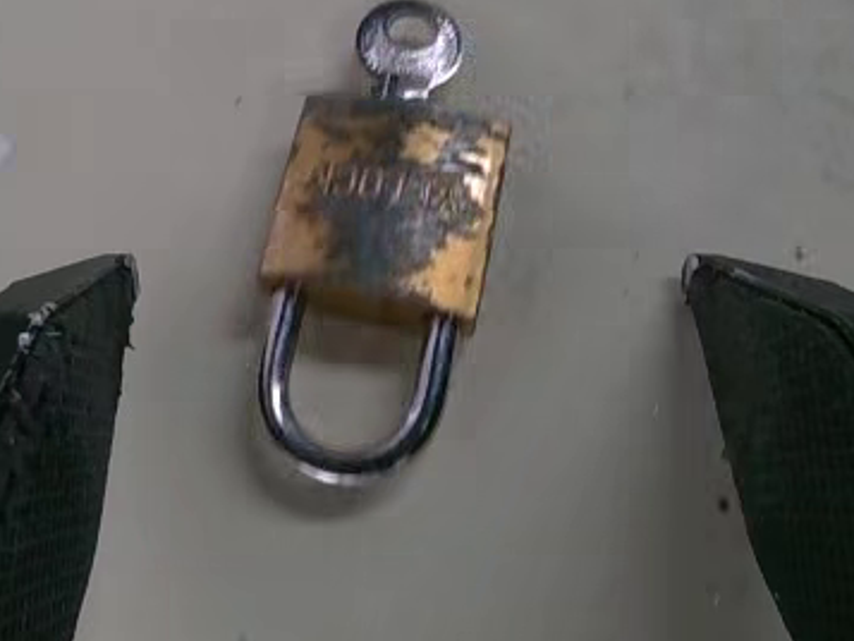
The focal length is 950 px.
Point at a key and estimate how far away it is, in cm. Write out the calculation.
Location: (410, 46)
Edges: (357, 49), (462, 49)
Apparent span = 462 - 357 = 105 px
Actual span: about 1.3 cm
Depth = focal length * actual span / apparent span = 950 * 1.3 / 105 = 11.8 cm
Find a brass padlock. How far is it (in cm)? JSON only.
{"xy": [381, 226], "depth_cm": 10.1}
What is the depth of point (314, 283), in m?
0.100
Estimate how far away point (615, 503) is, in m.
0.096
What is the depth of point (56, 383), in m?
0.080
